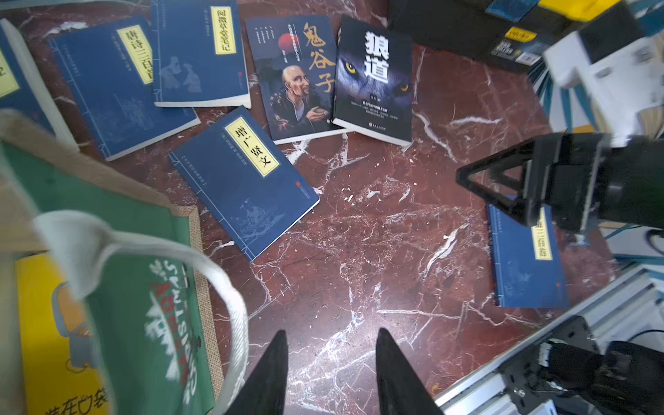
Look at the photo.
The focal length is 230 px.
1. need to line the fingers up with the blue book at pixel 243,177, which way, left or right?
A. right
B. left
B.
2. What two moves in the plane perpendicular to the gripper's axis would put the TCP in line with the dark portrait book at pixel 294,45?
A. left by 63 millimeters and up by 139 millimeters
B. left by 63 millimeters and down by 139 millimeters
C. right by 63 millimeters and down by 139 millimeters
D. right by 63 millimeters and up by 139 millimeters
A.
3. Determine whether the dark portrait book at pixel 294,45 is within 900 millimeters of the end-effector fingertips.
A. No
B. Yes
B.
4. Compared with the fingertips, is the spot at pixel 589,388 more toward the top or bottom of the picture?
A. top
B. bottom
B.
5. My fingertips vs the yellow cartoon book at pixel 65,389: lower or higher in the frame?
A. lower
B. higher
B.
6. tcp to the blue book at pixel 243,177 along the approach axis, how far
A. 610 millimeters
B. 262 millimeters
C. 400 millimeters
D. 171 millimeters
B.
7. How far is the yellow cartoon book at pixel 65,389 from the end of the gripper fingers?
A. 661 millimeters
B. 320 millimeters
B.
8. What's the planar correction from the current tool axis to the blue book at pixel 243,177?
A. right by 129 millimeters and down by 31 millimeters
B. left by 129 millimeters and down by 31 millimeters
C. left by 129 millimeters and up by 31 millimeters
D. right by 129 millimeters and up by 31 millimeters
B.
